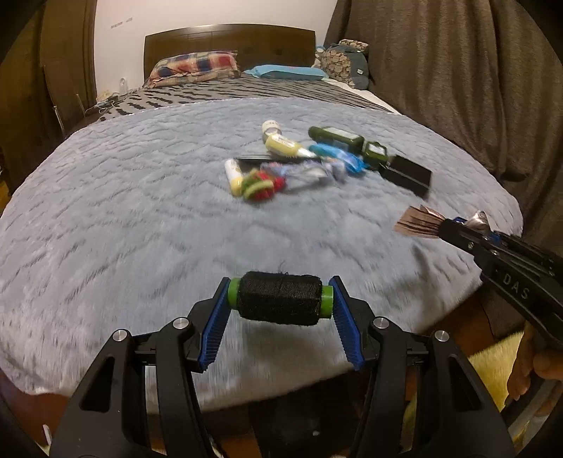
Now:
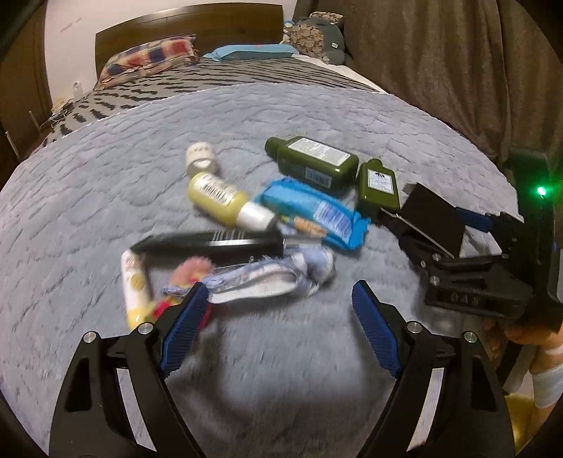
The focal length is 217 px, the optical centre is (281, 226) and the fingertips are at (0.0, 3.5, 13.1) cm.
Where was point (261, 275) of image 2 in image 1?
[311, 166]
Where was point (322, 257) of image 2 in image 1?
[341, 166]
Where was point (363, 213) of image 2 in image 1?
[365, 163]
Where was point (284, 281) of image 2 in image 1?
[321, 170]
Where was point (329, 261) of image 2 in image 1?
[345, 168]
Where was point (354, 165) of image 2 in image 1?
[361, 141]
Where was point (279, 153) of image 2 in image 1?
[317, 134]
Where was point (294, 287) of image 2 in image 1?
[325, 176]
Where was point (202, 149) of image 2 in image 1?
[274, 123]
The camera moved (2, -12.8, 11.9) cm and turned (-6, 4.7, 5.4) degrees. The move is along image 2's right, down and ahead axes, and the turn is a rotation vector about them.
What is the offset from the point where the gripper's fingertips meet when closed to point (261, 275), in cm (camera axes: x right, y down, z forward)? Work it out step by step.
In image 1: (311, 166)
Lens distortion: small
Corrected for the turn = (311, 166) rotated by (6, -4.7, -5.4) degrees = (287, 139)
Shift in y = 139 - 275 = -136 px
Pixels from centre = 139 - 226 = -87 px
Depth = (focal length × move down - pixels from centre × move ahead) / shift = (217 × (-12.8) - (-87) × 11.9) / (-136) = (-2777.6 - (-1035.3)) / (-136) = -1742.3 / (-136) = 12.8 cm
Right of the camera = (x - centre x) × depth / focal length = (261 - 281) × 12.8 / 217 = -1.2 cm
Down from the camera = (y - centre y) × depth / focal length = (275 - 226) × 12.8 / 217 = 2.9 cm
From the fingertips = (right, down, depth) - fingertips = (-1.2, 2.9, 12.8) - (0.0, 3.5, 13.1) = (-1.2, -0.6, -0.3) cm
Between the fingers? yes
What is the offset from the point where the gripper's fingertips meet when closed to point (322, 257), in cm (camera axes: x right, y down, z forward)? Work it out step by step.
In image 1: (341, 166)
Lens distortion: small
Corrected for the turn = (341, 166) rotated by (6, -4.7, -5.4) degrees = (317, 137)
Shift in y = 137 - 257 = -120 px
Pixels from centre = 137 - 226 = -89 px
Depth = (focal length × move down - pixels from centre × move ahead) / shift = (217 × (-12.8) - (-89) × 11.9) / (-120) = (-2777.6 - (-1059.1)) / (-120) = -1718.5 / (-120) = 14.3 cm
Right of the camera = (x - centre x) × depth / focal length = (322 - 281) × 14.3 / 217 = 2.7 cm
Down from the camera = (y - centre y) × depth / focal length = (257 - 226) × 14.3 / 217 = 2.0 cm
From the fingertips = (right, down, depth) - fingertips = (2.7, 2.0, 14.3) - (0.0, 3.5, 13.1) = (2.7, -1.5, 1.2) cm
Between the fingers? no
